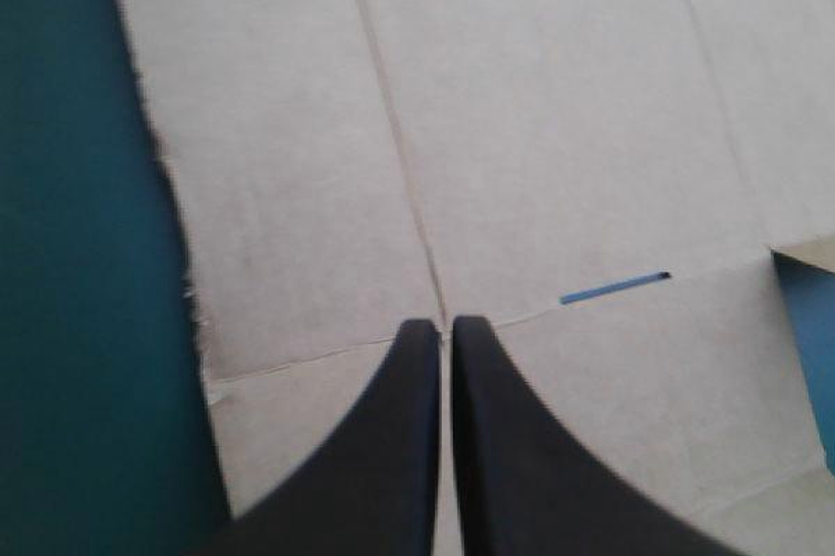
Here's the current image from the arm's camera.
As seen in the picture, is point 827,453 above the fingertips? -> no
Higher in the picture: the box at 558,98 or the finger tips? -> the box at 558,98
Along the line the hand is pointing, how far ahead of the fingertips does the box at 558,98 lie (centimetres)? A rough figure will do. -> 23
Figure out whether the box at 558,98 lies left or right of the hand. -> right
